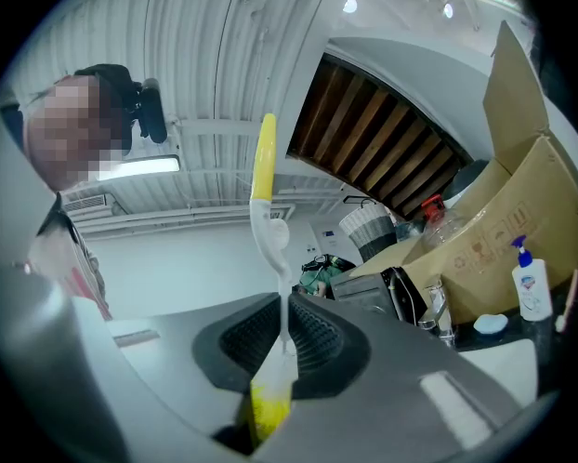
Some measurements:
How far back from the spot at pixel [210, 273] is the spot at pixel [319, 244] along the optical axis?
About 0.87 m
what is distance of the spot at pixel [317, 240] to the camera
About 2.92 m
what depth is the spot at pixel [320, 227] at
About 3.10 m
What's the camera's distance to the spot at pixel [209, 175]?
About 1.74 m
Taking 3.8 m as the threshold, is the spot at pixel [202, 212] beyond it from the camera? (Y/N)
N
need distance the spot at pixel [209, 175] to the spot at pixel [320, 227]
About 2.38 m
